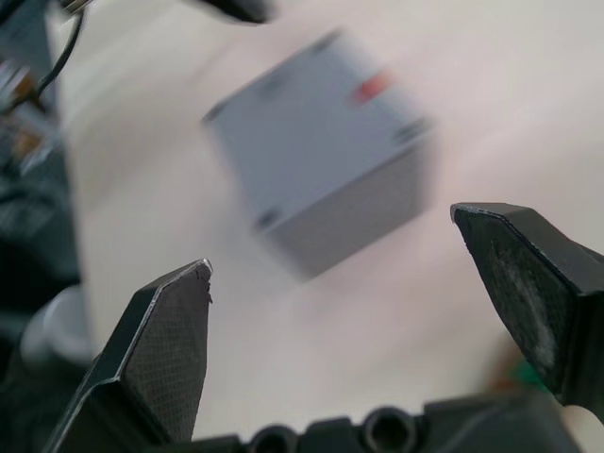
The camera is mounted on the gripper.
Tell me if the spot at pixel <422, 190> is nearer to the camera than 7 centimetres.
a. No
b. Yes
a
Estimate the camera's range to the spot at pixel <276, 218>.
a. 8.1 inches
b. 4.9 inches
b
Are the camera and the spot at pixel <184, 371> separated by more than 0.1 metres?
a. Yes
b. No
b
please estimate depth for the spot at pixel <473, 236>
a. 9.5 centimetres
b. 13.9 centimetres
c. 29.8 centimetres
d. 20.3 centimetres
a
